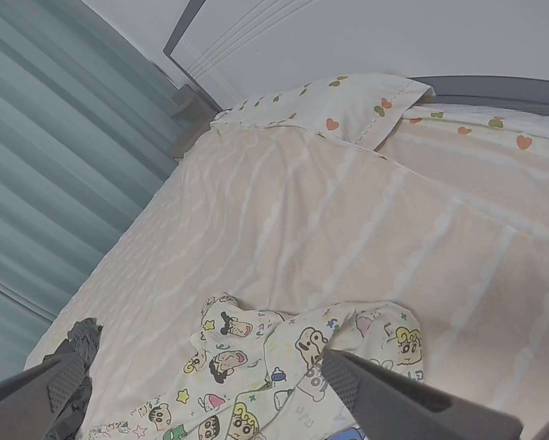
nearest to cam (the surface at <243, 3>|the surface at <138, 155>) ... The surface at <243, 3>.
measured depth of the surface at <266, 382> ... 27.9 cm.
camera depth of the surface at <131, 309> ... 60.3 cm.
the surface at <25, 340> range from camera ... 109.4 cm.
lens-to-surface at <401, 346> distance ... 24.4 cm.
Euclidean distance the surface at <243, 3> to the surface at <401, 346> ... 75.2 cm.
